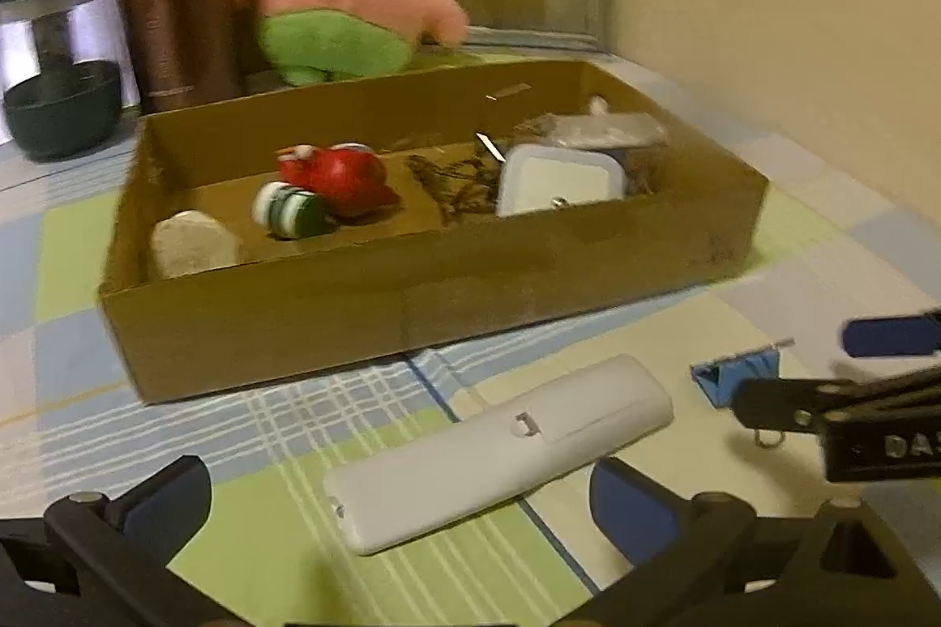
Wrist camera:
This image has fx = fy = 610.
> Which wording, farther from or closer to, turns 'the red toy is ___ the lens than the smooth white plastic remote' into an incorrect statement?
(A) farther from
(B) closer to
(B) closer to
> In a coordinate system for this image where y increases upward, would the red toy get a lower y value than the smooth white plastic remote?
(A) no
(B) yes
(A) no
